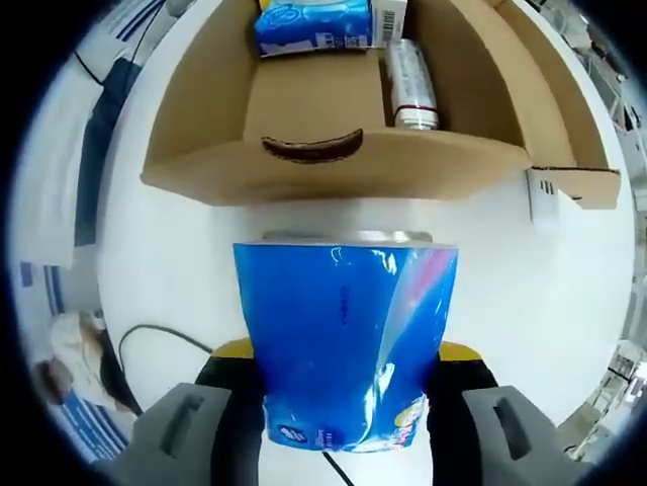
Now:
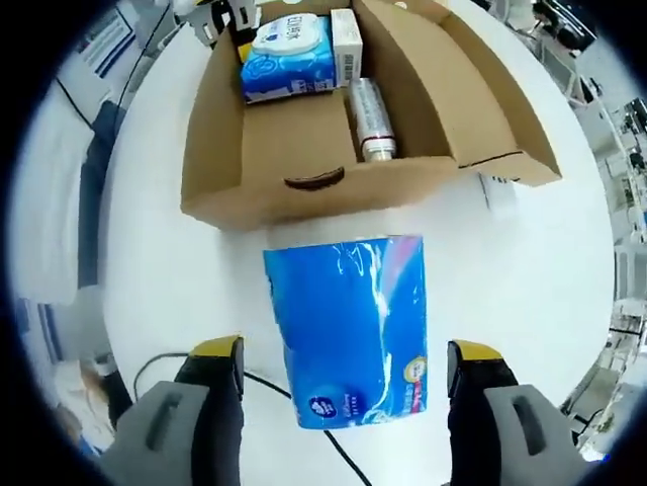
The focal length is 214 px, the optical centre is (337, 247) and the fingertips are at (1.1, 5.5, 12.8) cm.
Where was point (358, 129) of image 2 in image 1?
[393, 95]
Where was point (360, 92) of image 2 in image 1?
[399, 53]
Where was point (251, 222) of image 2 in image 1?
[235, 195]
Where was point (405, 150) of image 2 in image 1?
[452, 128]
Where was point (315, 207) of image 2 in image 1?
[321, 185]
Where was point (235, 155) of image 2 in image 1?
[235, 114]
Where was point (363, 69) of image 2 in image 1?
[405, 29]
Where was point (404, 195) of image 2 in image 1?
[446, 187]
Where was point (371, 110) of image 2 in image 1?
[411, 75]
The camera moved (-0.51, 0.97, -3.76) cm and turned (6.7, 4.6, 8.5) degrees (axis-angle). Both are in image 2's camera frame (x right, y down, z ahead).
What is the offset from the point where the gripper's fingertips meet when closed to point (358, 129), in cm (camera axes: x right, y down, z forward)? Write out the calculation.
Same point in image 1: (393, 95)
Lens distortion: too large to triangulate
Estimated depth ≈ 16.3 cm
Right of the camera ≈ 1.8 cm
Down from the camera ≈ -10.1 cm
From the fingertips = (right, down, depth) − fingertips = (1.8, -10.1, 16.3) − (1.1, 5.5, 12.8) = (0.7, -15.6, 3.5) cm
Is that point where the fingertips would close? no
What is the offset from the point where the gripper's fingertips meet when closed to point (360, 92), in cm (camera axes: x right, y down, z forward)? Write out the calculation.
Same point in image 1: (399, 53)
Lens distortion: too large to triangulate
Estimated depth ≈ 15.7 cm
Right of the camera ≈ 2.1 cm
Down from the camera ≈ -14.1 cm
From the fingertips = (right, down, depth) − fingertips = (2.1, -14.1, 15.7) − (1.1, 5.5, 12.8) = (1.0, -19.6, 2.9) cm
Is that point where the fingertips would close? no
